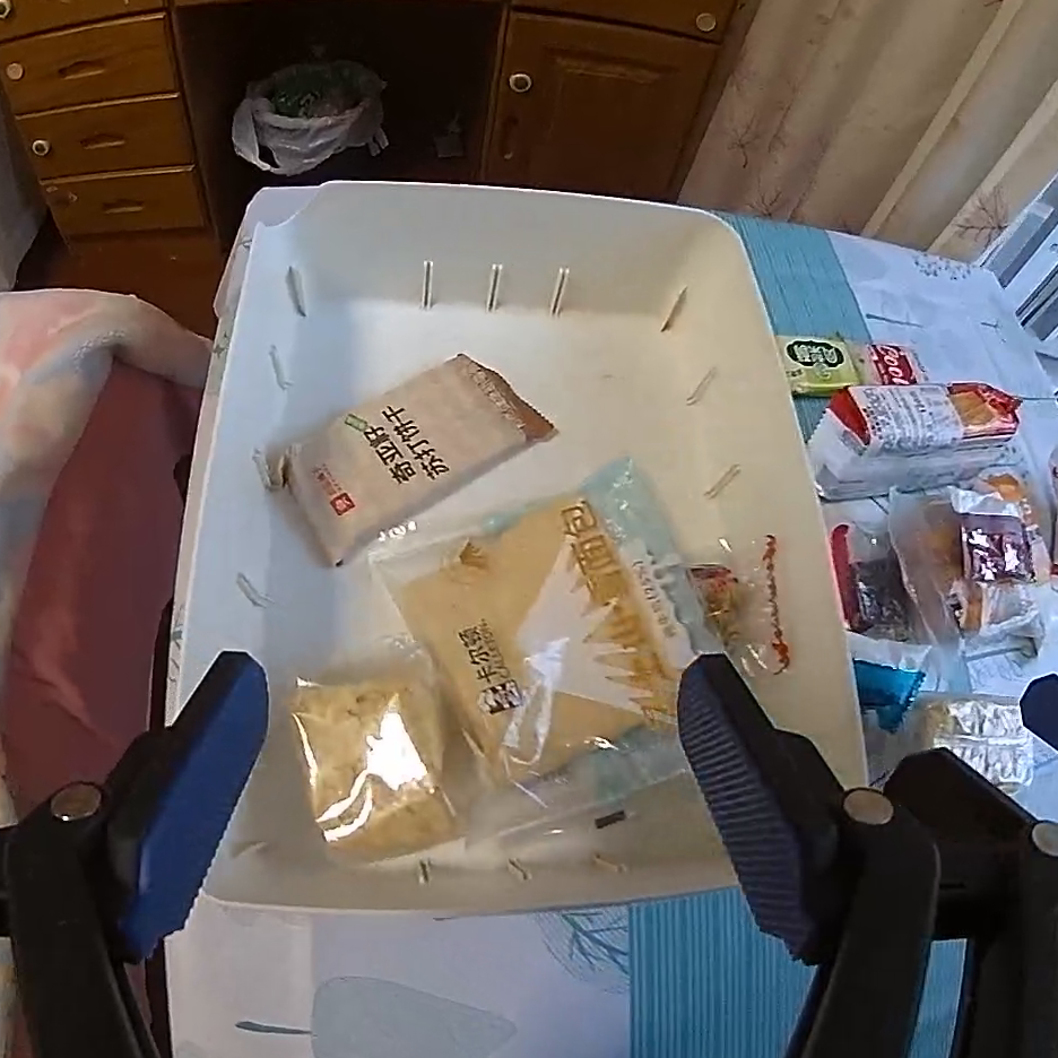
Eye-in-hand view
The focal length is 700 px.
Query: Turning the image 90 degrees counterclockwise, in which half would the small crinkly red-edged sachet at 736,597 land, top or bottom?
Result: Top
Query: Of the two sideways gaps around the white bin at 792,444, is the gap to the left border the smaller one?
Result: No
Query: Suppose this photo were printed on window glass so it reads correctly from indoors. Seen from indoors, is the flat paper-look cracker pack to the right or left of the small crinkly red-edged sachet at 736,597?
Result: Left
